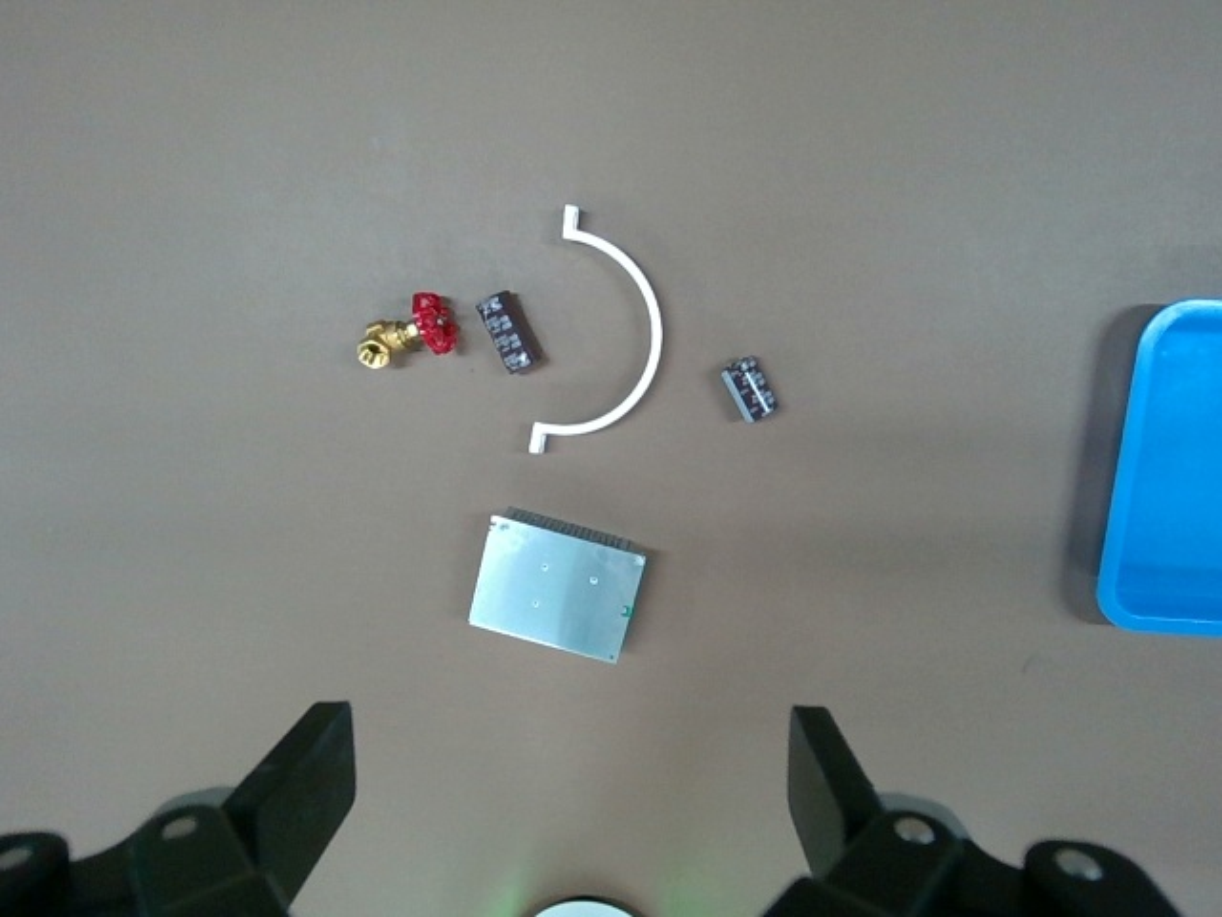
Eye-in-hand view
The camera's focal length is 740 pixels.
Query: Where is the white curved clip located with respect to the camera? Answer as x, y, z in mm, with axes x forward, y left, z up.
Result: (604, 62, 29)
